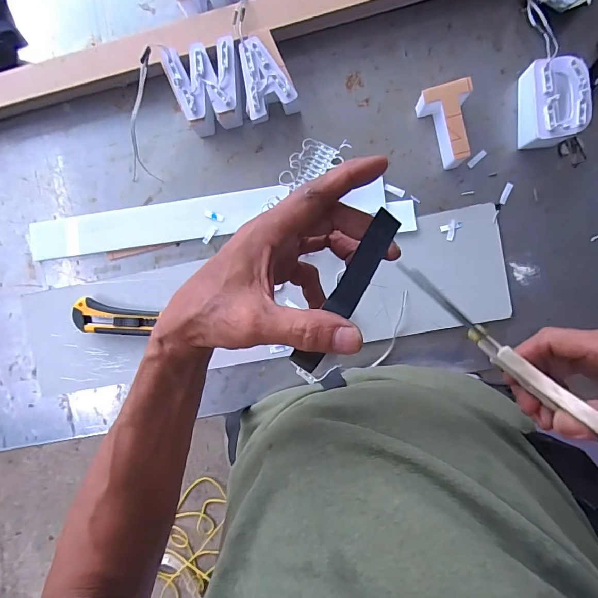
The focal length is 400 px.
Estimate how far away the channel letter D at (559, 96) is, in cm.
44.6
